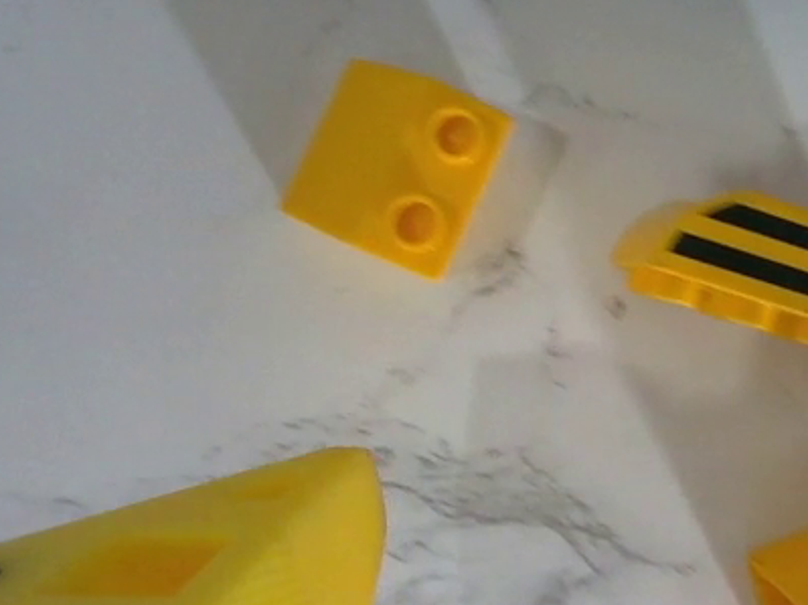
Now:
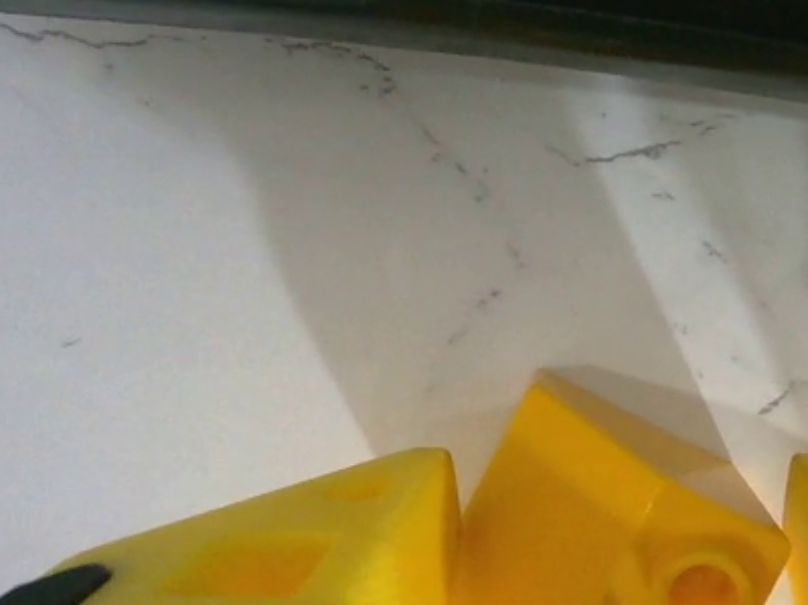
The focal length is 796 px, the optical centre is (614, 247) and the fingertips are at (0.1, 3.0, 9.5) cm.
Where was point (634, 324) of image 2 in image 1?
[431, 46]
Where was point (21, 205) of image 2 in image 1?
out of view
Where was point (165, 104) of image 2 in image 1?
out of view
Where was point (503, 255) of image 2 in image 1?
out of view
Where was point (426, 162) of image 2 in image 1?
out of view
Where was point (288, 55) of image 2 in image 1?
out of view
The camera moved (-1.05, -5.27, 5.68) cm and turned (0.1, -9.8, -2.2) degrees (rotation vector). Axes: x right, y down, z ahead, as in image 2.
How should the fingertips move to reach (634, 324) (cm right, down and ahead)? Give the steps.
Same point in image 1: (431, 46)
Lens distortion: small
With the camera's turn undone = (431, 46) rotated by (-0.1, 9.8, 2.2) degrees = (578, 48)
Disparity in y = 48 - 324 = -276 px
Pixels from centre = 48 - 247 = -199 px
Depth = (focal length * move down - pixels from centre * move ahead) / disparity = (796 * (-5.27) - (-199) * 5.68) / (-276) = (-4194.92 - (-1130.32)) / (-276) = -3064.6 / (-276) = 11.1 cm
Right of the camera = (x - centre x) * depth / focal length = (634 - 614) * 11.1 / 796 = 0.3 cm
Down from the camera = (y - centre y) * depth / focal length = (324 - 247) * 11.1 / 796 = 1.1 cm
Offset = (right, down, depth) - fingertips = (0.3, 1.1, 11.1) - (0.1, 3.0, 9.5) = (0.2, -1.9, 1.6) cm
Would closing now pinch that exact spot? no
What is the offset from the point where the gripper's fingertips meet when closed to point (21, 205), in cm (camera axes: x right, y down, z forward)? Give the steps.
Same point in image 1: out of view, so can't triangulate
Estimated depth ~ 10.5 cm
Right of the camera ~ -8.0 cm
Down from the camera ~ -0.6 cm
Offset = (right, down, depth) - fingertips = (-8.0, -0.6, 10.5) - (0.1, 3.0, 9.5) = (-8.1, -3.6, 1.0) cm
Would closing now pinch that exact spot? no
